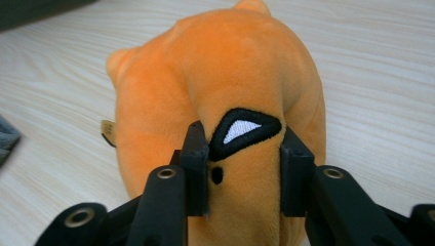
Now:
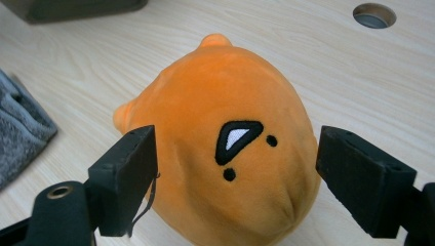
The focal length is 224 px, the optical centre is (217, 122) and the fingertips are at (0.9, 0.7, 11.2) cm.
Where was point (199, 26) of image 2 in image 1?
[164, 5]
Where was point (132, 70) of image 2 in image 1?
[96, 60]
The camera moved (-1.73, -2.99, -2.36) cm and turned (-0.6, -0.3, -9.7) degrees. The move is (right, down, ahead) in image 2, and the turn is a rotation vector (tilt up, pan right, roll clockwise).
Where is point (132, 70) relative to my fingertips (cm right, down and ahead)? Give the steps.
Match in image 1: (96, 60)
Lens distortion: small
Without the rotation = (96, 60) rotated by (0.6, 0.3, 9.7) degrees = (109, 38)
Disparity in y = 38 - 70 = -32 px
Pixels from centre = 38 - 122 = -84 px
Depth = (focal length * move down - pixels from centre * move ahead) / disparity = (224 * (-2.99) - (-84) * (-2.36)) / (-32) = (-669.76 - 198.24) / (-32) = -868 / (-32) = 27.1 cm
Right of the camera = (x - centre x) * depth / focal length = (132 - 217) * 27.1 / 224 = -10.3 cm
Down from the camera = (y - centre y) * depth / focal length = (70 - 122) * 27.1 / 224 = -6.3 cm
From the fingertips = (right, down, depth) - fingertips = (-10.3, -6.3, 27.1) - (0.9, 0.7, 11.2) = (-11.2, -7.0, 15.9) cm
Between the fingers? no
